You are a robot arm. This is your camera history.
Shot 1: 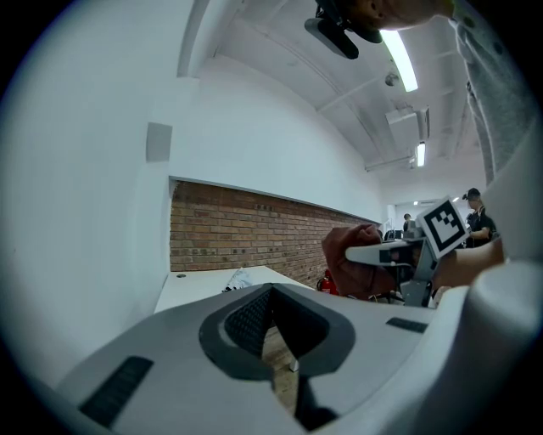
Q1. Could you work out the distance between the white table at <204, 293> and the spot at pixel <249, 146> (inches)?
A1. Approximately 46 inches.

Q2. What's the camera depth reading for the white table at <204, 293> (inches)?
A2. 23 inches or so.

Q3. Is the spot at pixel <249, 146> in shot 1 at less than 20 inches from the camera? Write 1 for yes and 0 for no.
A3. 0

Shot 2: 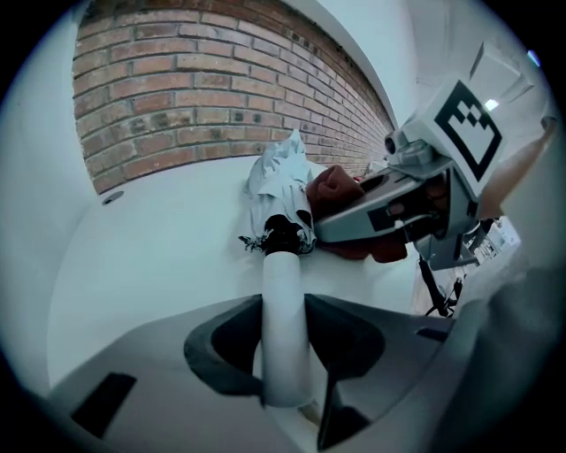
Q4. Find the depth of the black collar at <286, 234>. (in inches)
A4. 5 inches from the camera.

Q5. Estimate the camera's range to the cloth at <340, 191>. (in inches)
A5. About 4 inches.

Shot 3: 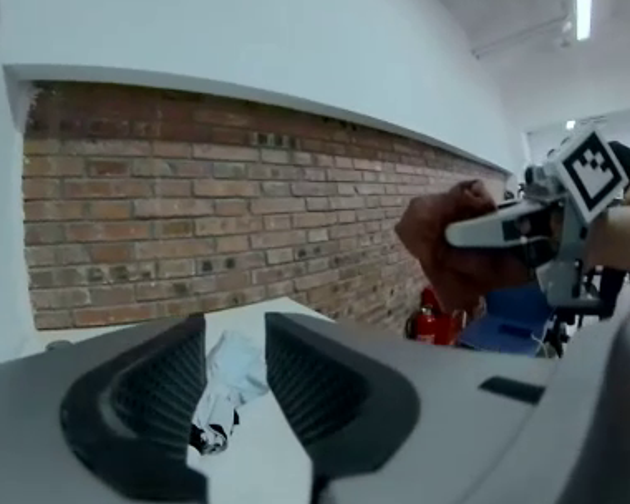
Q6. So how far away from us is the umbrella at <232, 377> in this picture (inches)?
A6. The umbrella at <232, 377> sits about 17 inches away.

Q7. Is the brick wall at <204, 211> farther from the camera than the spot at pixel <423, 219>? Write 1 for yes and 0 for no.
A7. 1

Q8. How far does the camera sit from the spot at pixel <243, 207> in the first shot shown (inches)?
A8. About 46 inches from the camera.

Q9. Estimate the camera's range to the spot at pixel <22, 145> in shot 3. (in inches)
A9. 13 inches or so.

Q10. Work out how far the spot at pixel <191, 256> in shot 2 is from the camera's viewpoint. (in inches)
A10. Roughly 5 inches.

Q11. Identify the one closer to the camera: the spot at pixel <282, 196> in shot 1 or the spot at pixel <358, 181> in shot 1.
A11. Should be the spot at pixel <282, 196> in shot 1.

